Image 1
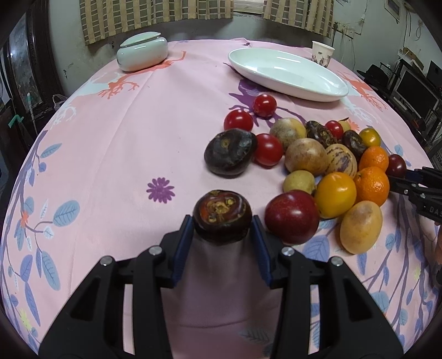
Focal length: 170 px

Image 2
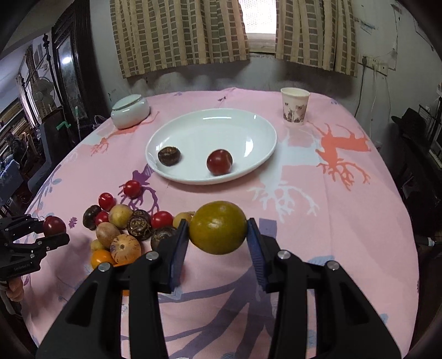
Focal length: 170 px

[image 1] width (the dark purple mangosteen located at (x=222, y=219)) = 4.0 cm
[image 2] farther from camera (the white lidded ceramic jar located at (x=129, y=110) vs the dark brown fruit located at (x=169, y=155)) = the white lidded ceramic jar
